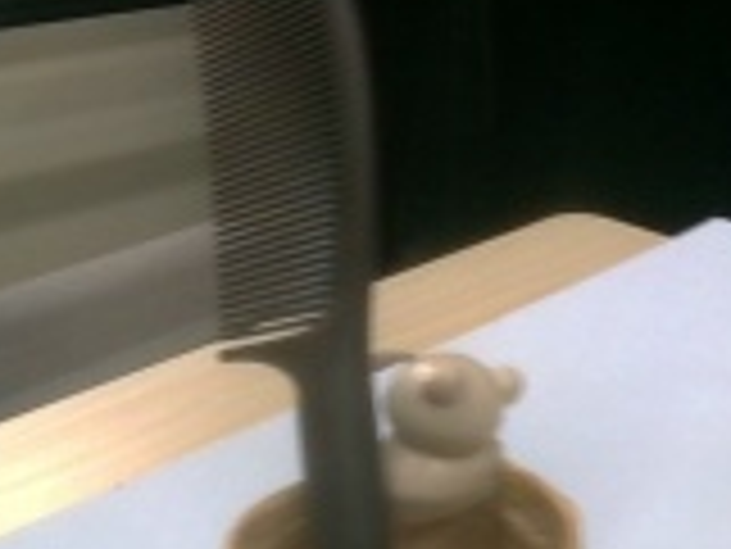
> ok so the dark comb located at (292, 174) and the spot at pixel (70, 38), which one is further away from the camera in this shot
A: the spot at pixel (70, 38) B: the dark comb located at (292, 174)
A
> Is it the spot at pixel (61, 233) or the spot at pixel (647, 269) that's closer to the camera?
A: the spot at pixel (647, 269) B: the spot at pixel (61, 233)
A
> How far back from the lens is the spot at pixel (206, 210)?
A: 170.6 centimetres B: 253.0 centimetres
A
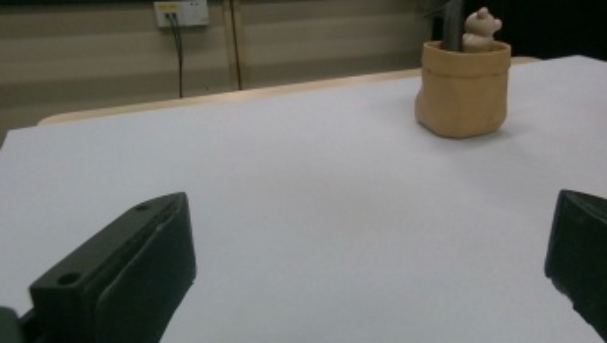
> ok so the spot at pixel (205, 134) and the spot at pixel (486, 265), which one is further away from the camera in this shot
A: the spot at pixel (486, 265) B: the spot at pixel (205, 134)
B
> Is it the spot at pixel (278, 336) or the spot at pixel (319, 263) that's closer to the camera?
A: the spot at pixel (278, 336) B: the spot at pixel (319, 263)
A
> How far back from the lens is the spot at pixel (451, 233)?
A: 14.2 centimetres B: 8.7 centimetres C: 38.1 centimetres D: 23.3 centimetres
D
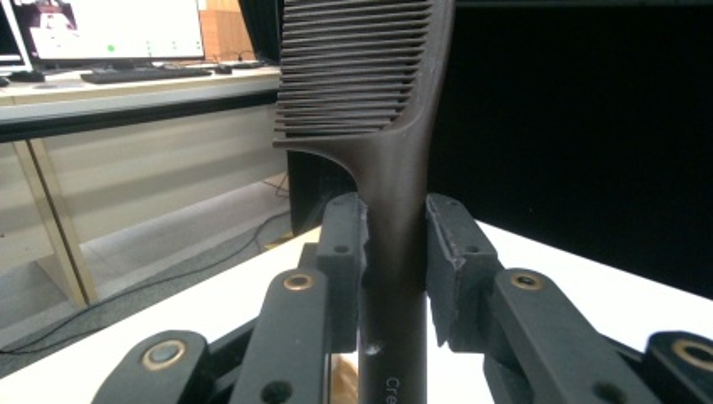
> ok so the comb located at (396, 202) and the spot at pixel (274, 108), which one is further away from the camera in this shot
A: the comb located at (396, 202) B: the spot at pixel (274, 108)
B
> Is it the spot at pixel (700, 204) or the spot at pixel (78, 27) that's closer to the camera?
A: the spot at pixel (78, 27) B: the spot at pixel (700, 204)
B
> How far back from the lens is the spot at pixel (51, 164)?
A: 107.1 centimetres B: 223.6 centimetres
A
